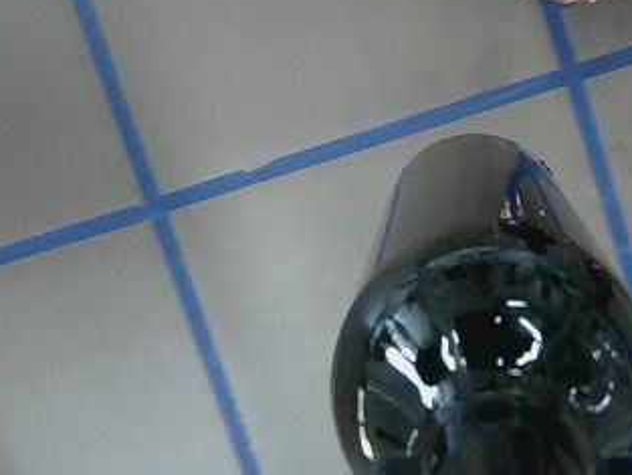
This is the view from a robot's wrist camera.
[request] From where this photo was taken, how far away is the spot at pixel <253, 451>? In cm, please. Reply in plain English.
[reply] 56.4 centimetres.
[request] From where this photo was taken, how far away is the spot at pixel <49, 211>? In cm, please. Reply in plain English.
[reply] 55.0 centimetres.
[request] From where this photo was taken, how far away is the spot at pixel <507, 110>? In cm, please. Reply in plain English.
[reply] 50.2 centimetres.
